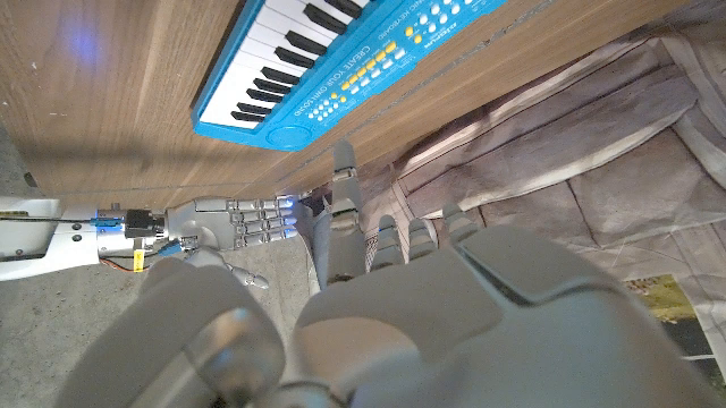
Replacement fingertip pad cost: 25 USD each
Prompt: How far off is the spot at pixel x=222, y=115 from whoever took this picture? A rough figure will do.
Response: 0.30 m

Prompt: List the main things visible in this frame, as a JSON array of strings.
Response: ["blue keyboard", "wooden table", "robot hand in the foreground", "second robot hand and arm", "brownish-grey printed fabric", "grey floor"]

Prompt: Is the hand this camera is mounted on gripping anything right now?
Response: No, the hand looks empty.

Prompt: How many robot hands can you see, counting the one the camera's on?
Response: There are two robot hands in view.

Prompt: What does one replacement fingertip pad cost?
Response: One replacement fingertip pad costs 25 USD.

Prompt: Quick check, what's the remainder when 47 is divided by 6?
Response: The remainder is 5.

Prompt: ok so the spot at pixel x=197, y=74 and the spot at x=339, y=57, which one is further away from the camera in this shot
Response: the spot at pixel x=197, y=74

